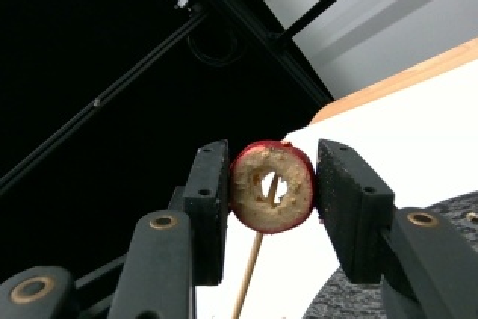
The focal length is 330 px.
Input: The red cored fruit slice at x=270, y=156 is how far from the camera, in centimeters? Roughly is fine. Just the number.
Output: 9
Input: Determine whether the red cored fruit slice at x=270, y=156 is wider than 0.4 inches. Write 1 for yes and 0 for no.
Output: 1
